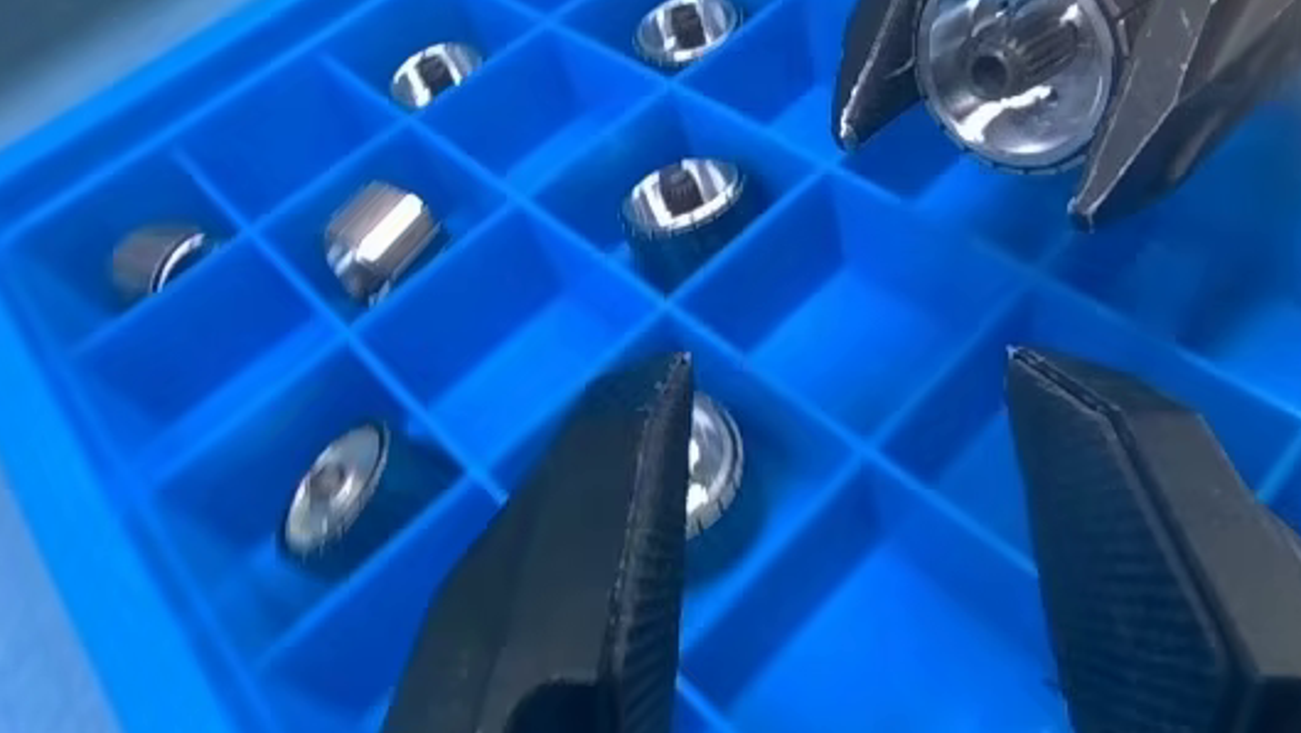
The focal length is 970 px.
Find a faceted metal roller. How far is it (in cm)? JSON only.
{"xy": [384, 229], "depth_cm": 24.6}
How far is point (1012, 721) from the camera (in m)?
0.169
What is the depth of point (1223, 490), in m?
0.072
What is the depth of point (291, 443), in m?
0.221
